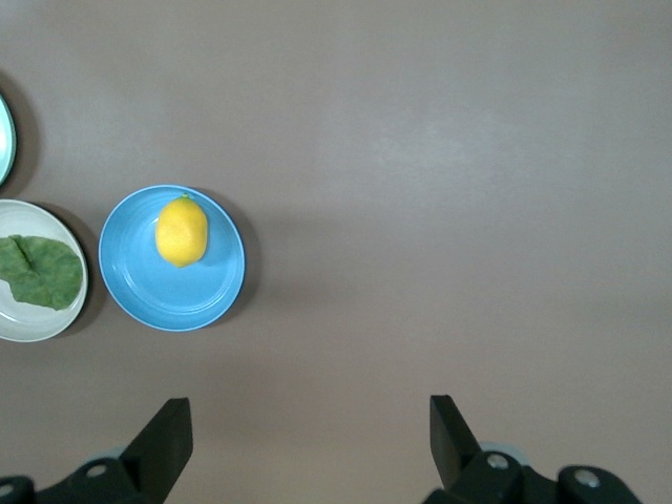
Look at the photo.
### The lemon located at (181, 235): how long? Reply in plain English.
At its longest, the lemon located at (181, 235) measures roughly 8.8 cm.

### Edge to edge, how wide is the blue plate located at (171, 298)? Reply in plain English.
In reality, the blue plate located at (171, 298) is 19.6 cm wide.

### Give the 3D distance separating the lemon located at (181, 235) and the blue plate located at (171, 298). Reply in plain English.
The distance separating the lemon located at (181, 235) and the blue plate located at (171, 298) is roughly 11.6 cm.

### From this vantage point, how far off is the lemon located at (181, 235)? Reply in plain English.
The lemon located at (181, 235) is at a depth of 49.2 cm.

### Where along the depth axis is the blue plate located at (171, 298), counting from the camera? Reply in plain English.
In this image, the depth of the blue plate located at (171, 298) is roughly 56.1 cm.

